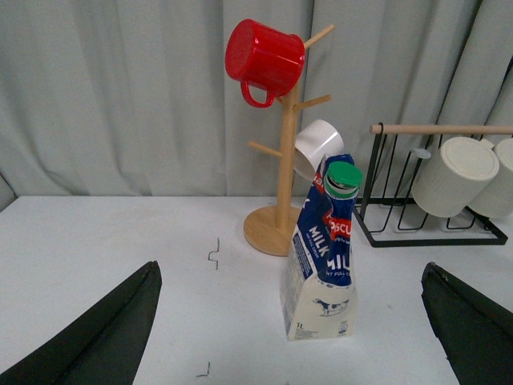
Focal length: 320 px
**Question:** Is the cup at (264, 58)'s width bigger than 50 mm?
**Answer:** Yep.

